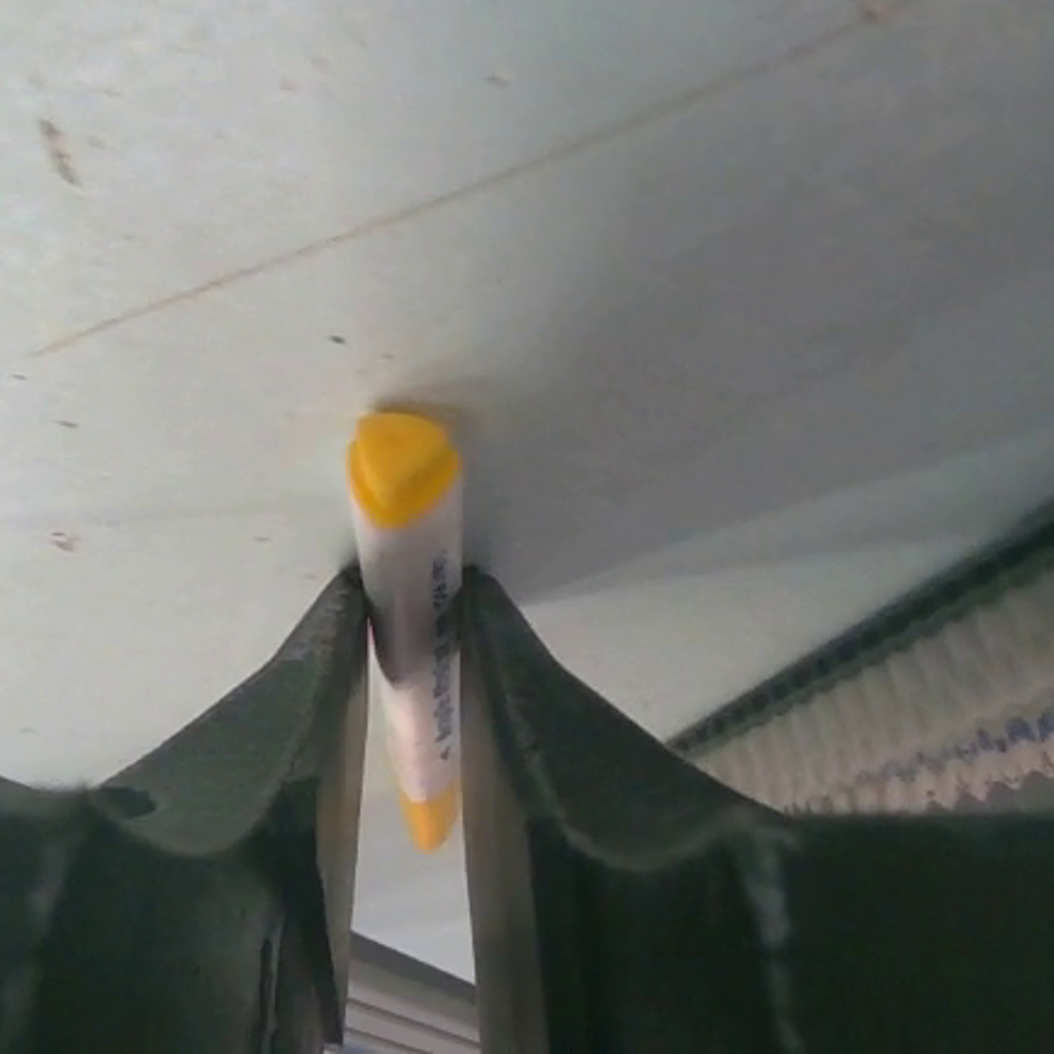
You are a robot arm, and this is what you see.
need width of the yellow cap at (402, 456)
Answer: 1.2 cm
